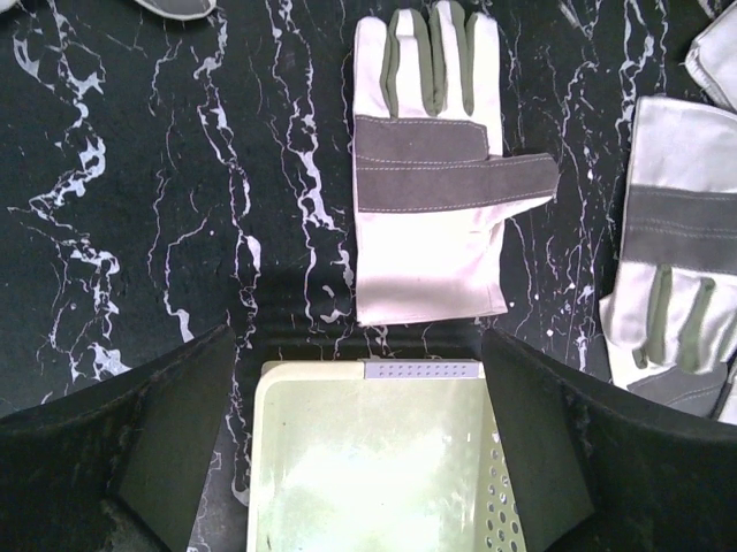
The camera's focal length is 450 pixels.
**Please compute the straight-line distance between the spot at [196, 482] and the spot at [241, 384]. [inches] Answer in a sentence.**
The actual distance between the spot at [196, 482] and the spot at [241, 384] is close to 9.0 inches.

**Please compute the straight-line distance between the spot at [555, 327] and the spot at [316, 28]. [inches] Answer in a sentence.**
The actual distance between the spot at [555, 327] and the spot at [316, 28] is close to 12.9 inches.

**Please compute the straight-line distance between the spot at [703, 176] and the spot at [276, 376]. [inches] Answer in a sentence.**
The actual distance between the spot at [703, 176] and the spot at [276, 376] is close to 17.6 inches.

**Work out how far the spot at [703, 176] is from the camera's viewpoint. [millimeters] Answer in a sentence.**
The spot at [703, 176] appears at a camera distance of 435 millimeters.

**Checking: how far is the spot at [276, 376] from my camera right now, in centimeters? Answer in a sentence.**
Looking through the camera, the spot at [276, 376] is about 26.3 centimeters away.

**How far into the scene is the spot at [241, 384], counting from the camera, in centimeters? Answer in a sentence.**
The camera sees the spot at [241, 384] at a depth of 34.0 centimeters.

